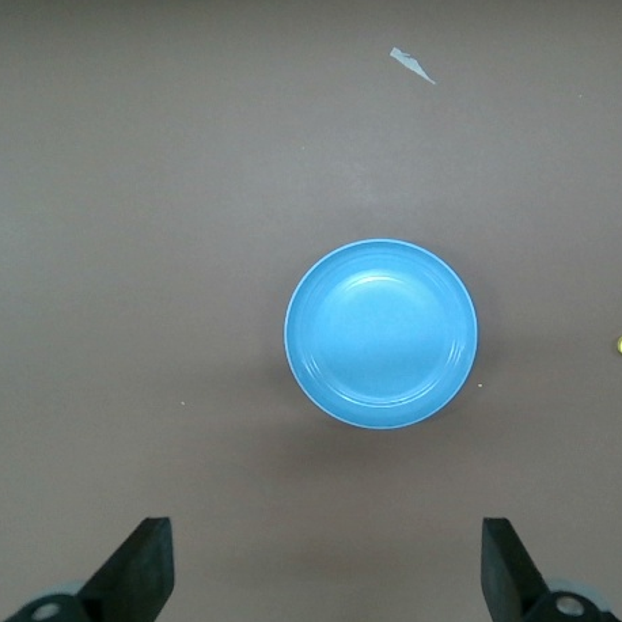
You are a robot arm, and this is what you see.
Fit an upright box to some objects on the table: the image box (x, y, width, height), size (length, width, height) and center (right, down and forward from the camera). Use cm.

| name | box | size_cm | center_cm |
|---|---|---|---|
| blue plate | [284, 239, 194, 190] | [19.4, 19.2, 1.9] | [7.3, 2.4, 55.1] |

